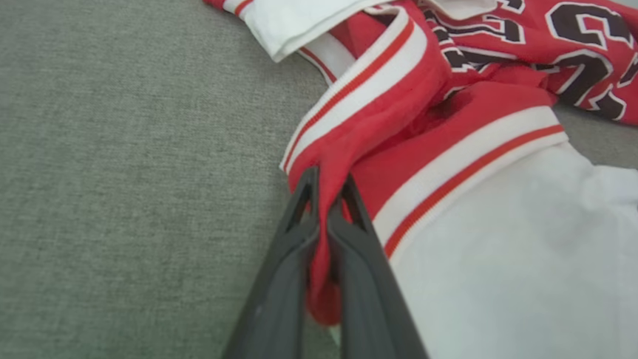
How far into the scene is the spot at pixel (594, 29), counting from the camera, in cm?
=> 17.6 centimeters
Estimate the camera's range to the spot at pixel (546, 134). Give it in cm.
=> 14.0 centimeters
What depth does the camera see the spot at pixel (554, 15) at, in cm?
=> 18.0 centimeters
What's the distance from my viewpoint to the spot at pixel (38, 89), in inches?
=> 5.4 inches
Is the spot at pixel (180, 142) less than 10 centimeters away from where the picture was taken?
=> no
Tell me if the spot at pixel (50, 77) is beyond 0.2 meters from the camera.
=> no
